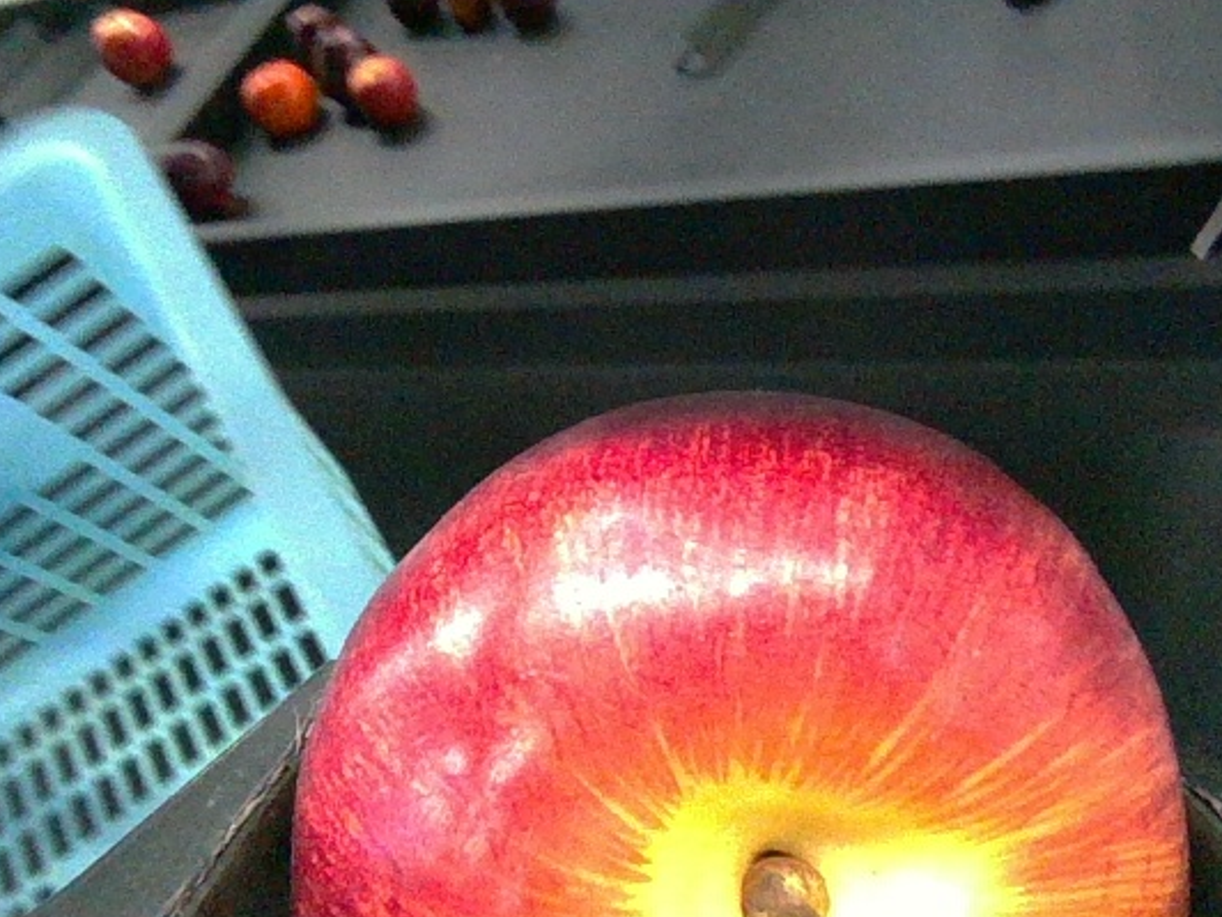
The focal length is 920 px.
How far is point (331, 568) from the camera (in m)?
0.205
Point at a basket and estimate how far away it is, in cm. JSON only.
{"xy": [141, 552], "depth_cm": 40.1}
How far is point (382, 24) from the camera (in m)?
1.197
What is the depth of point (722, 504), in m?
0.063
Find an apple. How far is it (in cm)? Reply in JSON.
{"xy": [747, 722], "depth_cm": 6.0}
